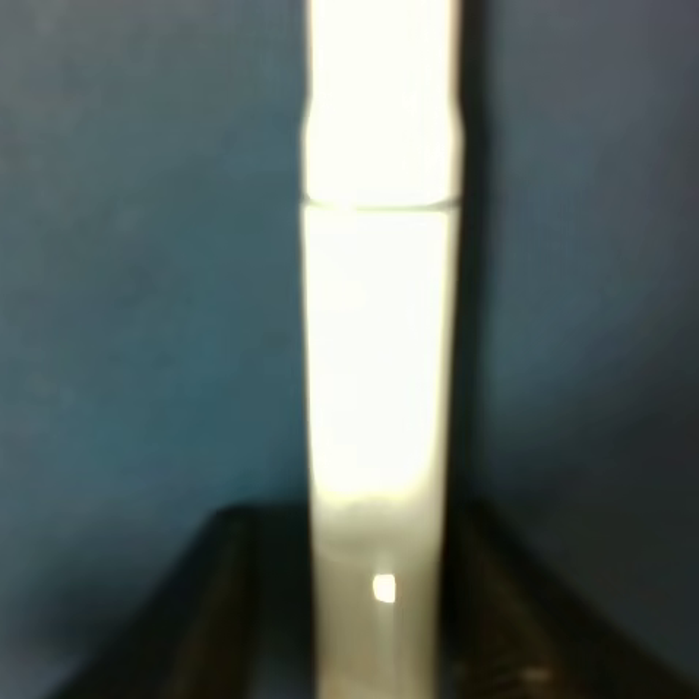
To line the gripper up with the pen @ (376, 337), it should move 0.003 m to the right and 0.042 m up.
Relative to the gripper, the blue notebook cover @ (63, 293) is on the left.
